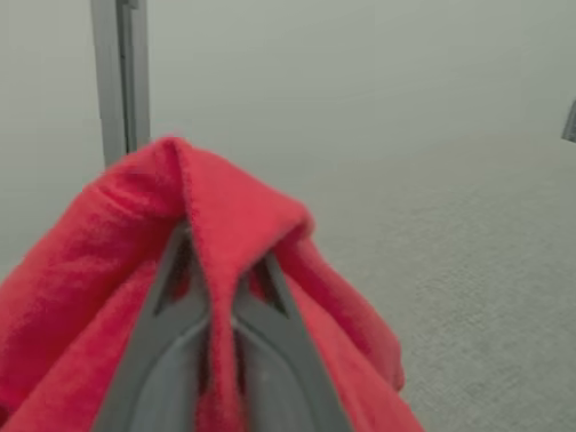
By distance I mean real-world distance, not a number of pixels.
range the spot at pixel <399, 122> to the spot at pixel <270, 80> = 29 centimeters
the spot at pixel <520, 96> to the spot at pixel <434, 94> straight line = 24 centimeters
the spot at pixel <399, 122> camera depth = 97 centimeters
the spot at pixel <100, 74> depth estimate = 63 centimeters
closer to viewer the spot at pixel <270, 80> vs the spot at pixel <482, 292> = the spot at pixel <482, 292>
